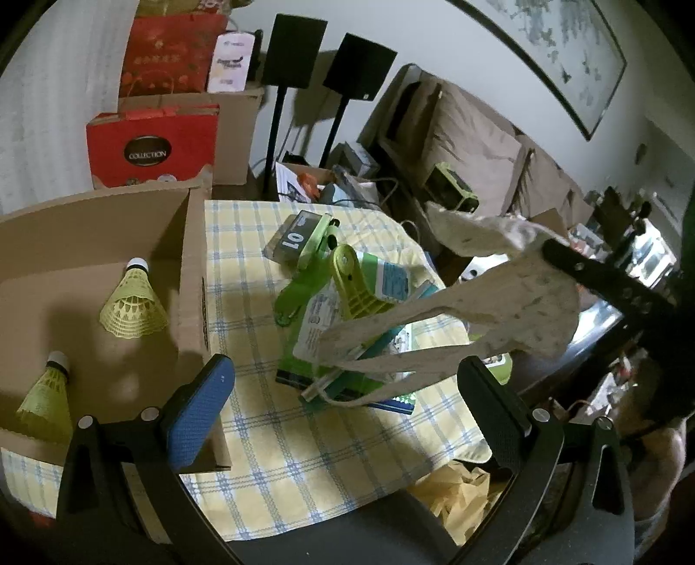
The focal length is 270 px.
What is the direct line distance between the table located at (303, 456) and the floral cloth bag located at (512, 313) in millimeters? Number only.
197
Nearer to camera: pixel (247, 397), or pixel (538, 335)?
pixel (538, 335)
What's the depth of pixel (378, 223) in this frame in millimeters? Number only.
441
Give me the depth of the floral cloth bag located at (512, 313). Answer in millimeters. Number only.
169
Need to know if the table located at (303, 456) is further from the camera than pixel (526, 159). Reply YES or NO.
NO.
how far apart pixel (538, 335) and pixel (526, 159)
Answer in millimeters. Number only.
1393
